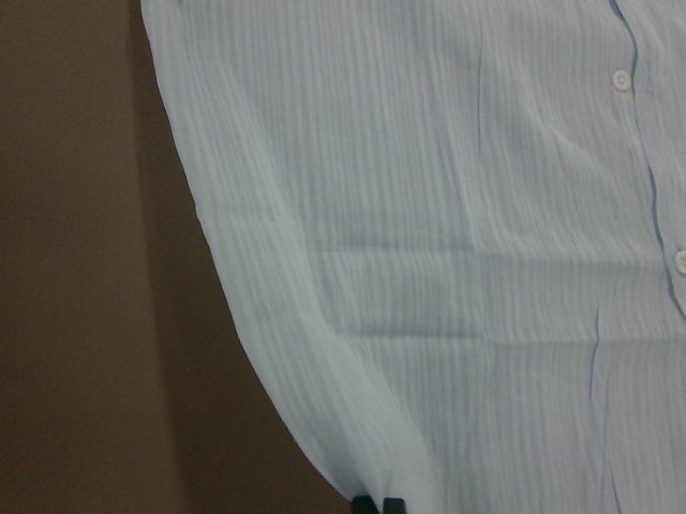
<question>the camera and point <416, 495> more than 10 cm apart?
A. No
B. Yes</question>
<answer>B</answer>
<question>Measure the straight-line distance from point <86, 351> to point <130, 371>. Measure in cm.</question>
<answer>1.9 cm</answer>
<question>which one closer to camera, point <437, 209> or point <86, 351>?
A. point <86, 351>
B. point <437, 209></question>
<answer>A</answer>
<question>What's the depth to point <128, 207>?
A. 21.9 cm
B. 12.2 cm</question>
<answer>A</answer>
